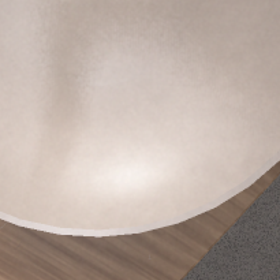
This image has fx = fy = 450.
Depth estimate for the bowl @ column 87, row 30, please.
18.0 cm or so.
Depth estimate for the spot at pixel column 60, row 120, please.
19.0 cm or so.
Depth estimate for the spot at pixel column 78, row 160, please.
18.8 cm or so.
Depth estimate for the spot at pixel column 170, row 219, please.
17.1 cm or so.
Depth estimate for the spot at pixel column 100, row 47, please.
18.2 cm or so.
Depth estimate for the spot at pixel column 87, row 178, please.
18.5 cm or so.
